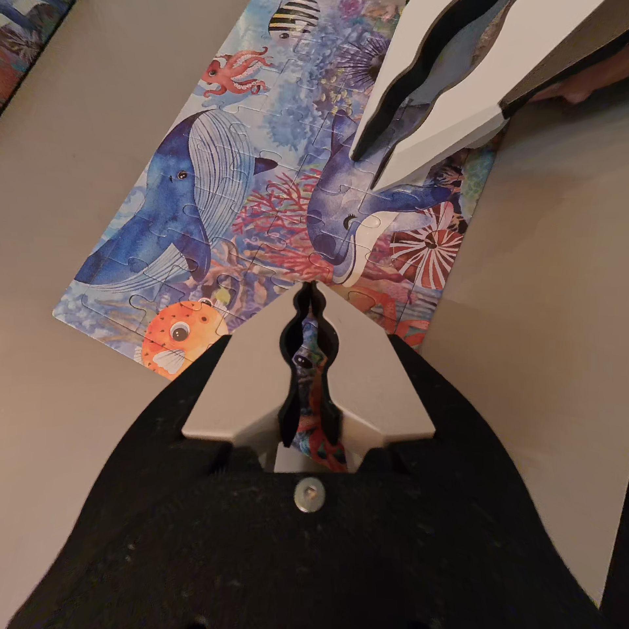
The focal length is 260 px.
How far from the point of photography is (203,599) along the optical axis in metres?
0.039

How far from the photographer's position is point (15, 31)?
0.703 ft

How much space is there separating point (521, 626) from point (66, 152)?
1.048 feet

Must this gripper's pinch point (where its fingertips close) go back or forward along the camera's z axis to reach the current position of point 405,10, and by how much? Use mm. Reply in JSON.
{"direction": "back", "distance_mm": 32}

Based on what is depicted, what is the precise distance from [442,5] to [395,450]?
17.3cm

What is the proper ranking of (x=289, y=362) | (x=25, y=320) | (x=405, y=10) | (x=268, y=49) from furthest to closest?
(x=268, y=49) → (x=25, y=320) → (x=405, y=10) → (x=289, y=362)

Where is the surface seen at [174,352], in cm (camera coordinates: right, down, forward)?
(-8.2, 2.2, 15.5)

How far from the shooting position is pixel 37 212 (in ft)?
0.627

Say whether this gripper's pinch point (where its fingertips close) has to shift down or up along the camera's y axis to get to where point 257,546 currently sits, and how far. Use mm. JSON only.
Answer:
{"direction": "down", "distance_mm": 53}

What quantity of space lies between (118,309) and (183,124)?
14.1 cm

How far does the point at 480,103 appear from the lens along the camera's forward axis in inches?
4.31

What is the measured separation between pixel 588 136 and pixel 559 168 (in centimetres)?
2.8

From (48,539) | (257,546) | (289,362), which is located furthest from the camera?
(48,539)

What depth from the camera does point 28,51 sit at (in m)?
0.223

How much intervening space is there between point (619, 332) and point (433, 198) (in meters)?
0.115

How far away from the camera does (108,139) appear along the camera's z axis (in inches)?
7.83

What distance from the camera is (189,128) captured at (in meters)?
0.191

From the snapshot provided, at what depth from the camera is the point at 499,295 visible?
0.142 meters

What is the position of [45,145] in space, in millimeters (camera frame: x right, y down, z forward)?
(-210, -131, 205)

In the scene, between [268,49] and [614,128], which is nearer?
[614,128]

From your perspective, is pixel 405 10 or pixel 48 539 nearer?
pixel 405 10

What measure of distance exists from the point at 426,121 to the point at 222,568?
168 mm

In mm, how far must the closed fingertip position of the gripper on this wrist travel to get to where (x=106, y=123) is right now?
213

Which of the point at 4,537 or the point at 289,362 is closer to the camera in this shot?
the point at 289,362

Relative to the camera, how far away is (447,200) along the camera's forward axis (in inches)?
6.16

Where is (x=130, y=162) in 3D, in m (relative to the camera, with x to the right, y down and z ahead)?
(-0.133, -0.110, 0.191)

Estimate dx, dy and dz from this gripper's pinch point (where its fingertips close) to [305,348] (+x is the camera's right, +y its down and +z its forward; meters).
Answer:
(-0.005, 0.033, -0.006)
